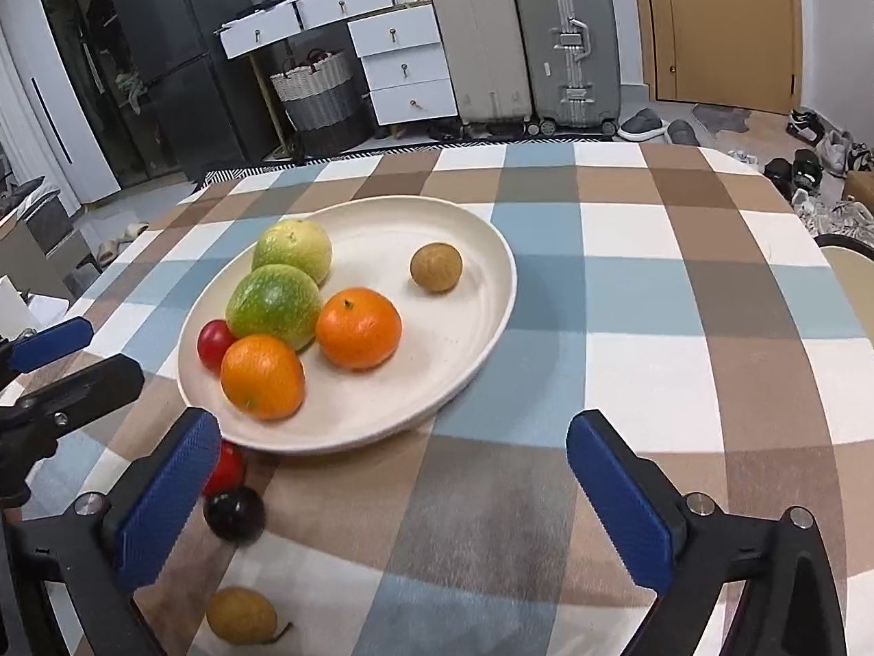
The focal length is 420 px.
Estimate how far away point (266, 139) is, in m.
2.56
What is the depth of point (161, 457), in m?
0.08
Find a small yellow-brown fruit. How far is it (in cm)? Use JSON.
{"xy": [436, 266], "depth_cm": 25.6}
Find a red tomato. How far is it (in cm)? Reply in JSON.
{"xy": [216, 337], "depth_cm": 24.1}
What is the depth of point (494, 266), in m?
0.26
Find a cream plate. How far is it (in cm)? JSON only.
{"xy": [451, 331], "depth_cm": 24.2}
